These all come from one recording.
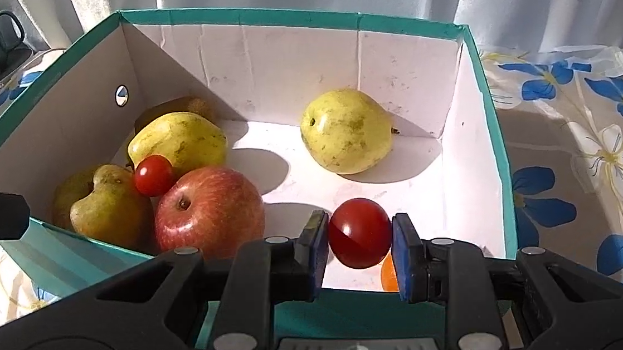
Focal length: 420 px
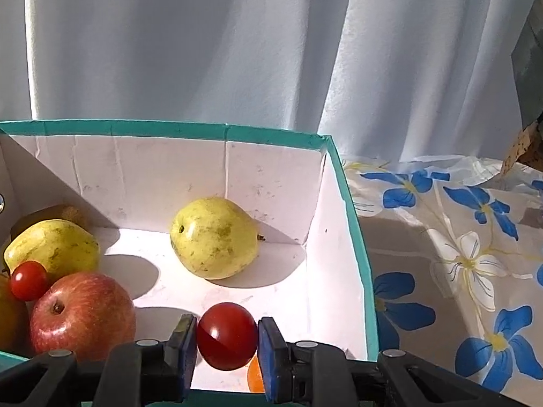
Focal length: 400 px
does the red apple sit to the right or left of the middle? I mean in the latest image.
left
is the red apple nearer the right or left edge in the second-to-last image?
left
